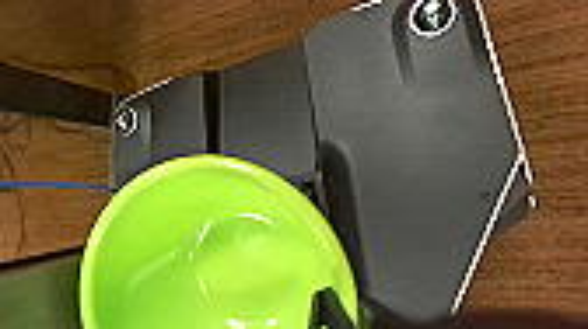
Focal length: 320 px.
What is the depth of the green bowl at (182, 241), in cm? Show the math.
Physical span ≈ 11.9 cm
Edge pixels: (89, 241), (337, 241)
Span in the image = 337 - 89 = 248 px
Distance from the camera = focal length × physical span / span in the image = 320 × 11.9 / 248 = 15.4 cm
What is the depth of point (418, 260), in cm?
36.1
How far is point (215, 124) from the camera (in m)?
0.55
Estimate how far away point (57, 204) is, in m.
1.00
